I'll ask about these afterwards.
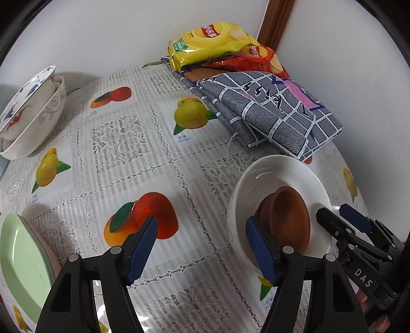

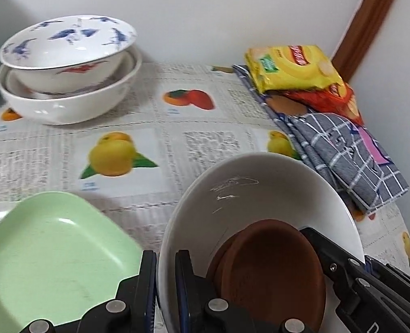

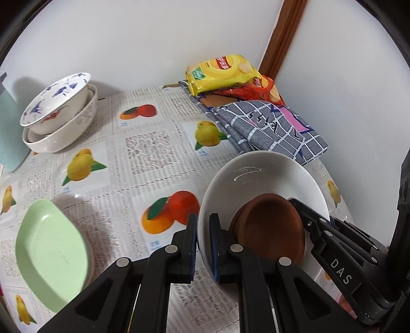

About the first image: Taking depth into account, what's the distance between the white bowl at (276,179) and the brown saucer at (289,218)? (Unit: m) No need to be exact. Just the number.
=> 0.04
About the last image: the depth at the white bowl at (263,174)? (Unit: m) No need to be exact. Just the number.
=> 0.14
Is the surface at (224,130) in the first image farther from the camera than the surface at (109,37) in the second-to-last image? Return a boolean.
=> False
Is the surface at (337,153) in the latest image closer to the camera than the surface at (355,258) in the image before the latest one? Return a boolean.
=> False
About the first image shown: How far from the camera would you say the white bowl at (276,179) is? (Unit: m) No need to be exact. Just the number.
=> 0.15
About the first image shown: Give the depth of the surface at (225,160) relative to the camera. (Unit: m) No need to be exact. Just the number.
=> 0.20
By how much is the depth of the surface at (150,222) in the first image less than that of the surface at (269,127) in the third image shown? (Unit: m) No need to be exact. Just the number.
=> 0.21
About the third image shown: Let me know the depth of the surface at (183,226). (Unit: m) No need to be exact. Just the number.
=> 0.21
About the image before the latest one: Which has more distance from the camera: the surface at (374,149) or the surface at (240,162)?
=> surface at (374,149)
